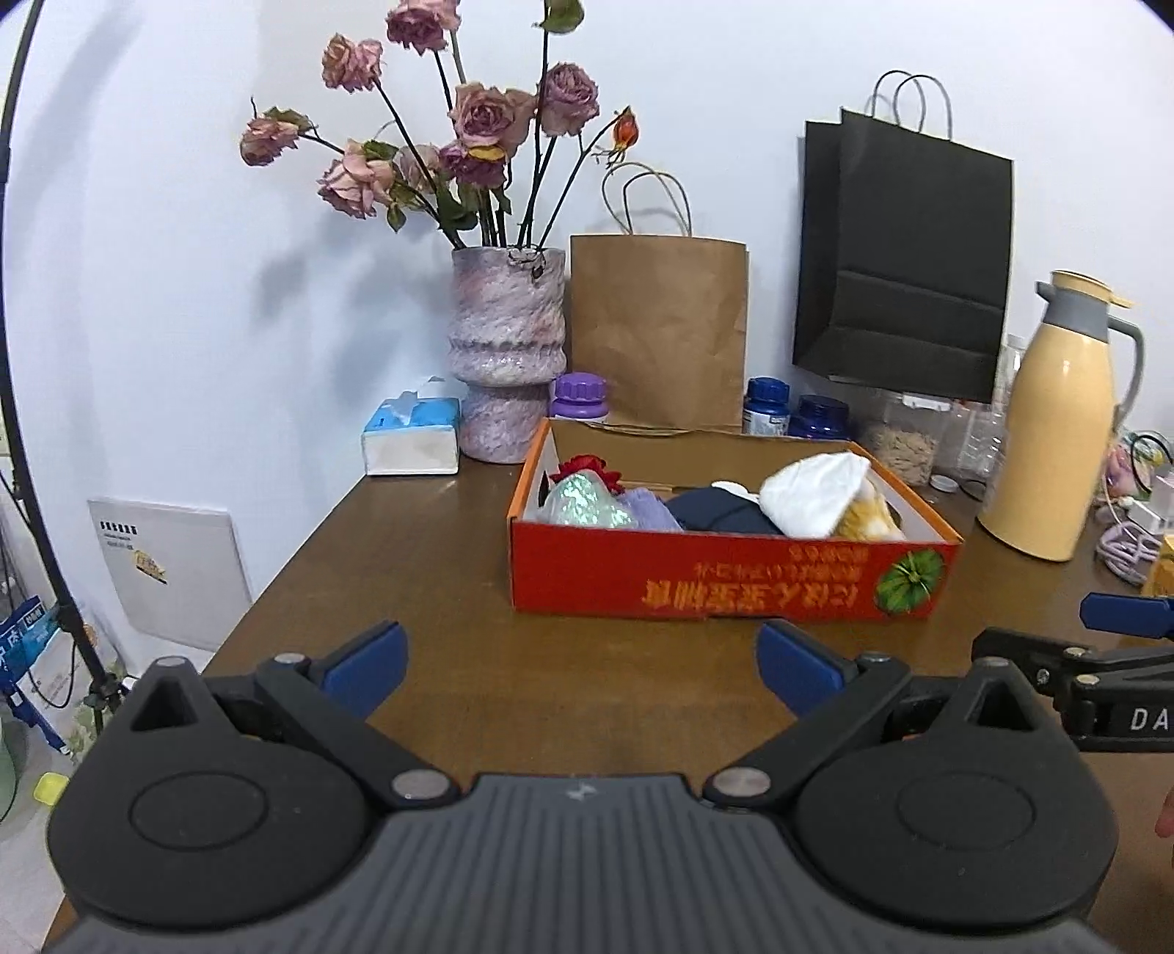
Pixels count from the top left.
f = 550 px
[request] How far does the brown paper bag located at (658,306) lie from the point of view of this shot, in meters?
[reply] 0.577 m
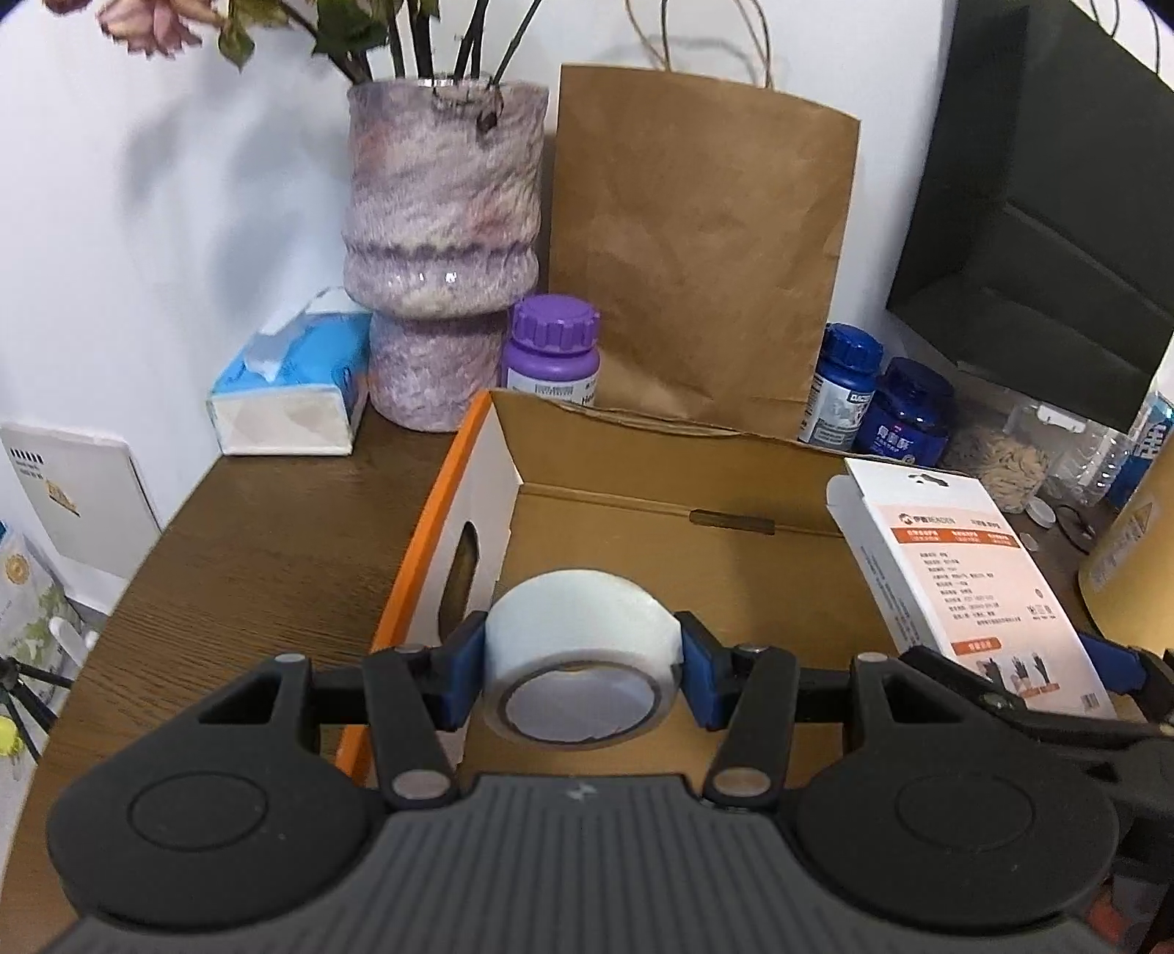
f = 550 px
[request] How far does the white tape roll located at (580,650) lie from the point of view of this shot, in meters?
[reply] 0.111 m
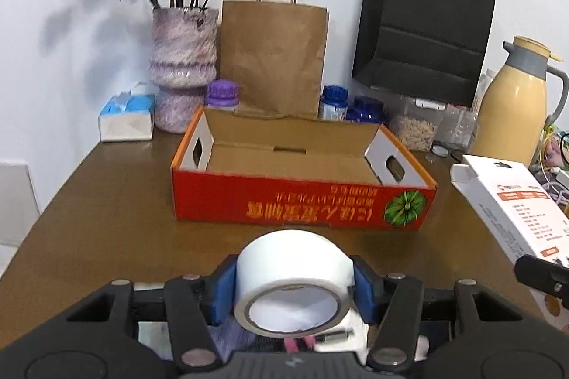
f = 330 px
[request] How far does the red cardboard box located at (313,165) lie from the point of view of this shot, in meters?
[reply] 0.546 m
